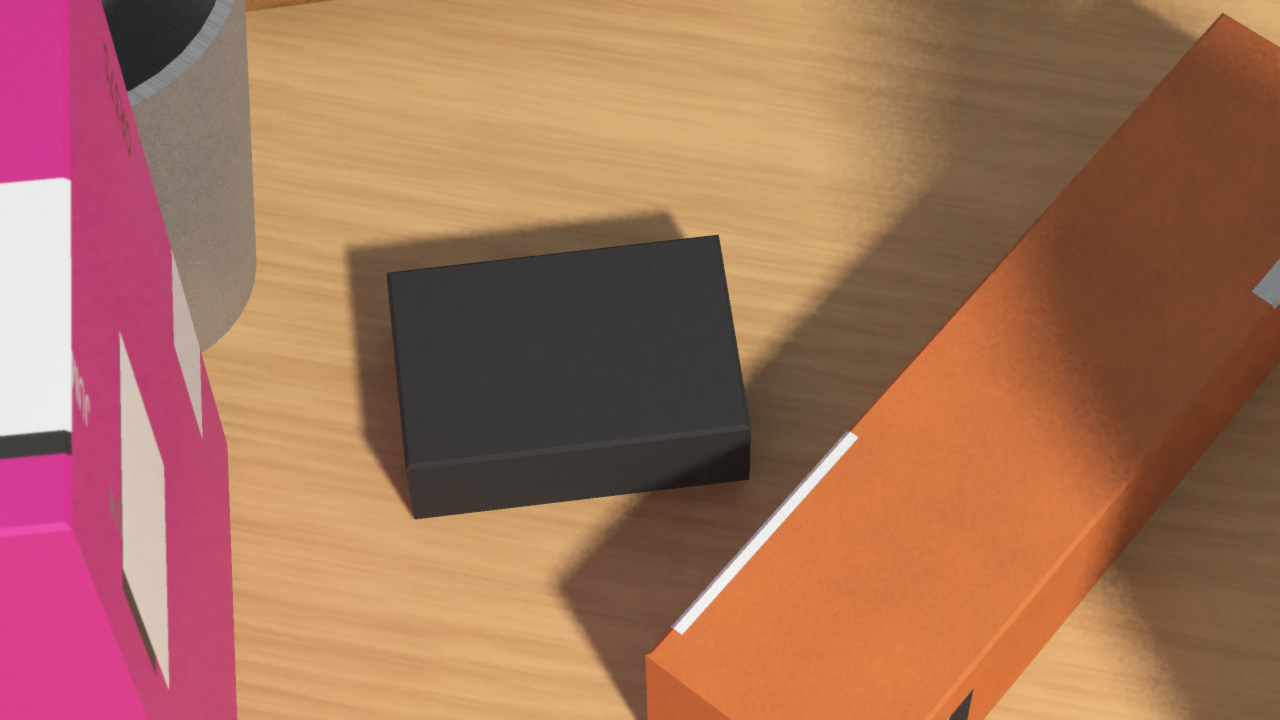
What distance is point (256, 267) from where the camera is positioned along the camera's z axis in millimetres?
586

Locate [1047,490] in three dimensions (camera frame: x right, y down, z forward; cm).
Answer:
(7.1, 2.3, 51.6)

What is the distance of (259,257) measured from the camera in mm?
587

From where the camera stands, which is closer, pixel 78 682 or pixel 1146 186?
pixel 78 682

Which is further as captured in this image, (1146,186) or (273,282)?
(273,282)

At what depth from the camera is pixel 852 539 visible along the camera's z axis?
1.679 feet

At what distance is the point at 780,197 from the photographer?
1.944 feet

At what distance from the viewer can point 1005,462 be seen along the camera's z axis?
0.519m

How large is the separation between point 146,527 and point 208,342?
140mm

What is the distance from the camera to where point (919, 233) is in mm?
588

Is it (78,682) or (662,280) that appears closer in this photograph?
(78,682)

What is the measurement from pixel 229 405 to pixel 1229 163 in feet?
0.641

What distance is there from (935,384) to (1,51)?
0.191 meters

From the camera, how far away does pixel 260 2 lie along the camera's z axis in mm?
605

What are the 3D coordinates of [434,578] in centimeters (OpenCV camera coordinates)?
(-3.8, 4.1, 55.1)

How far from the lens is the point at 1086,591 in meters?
0.544

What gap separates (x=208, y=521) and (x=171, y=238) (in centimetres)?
5.2

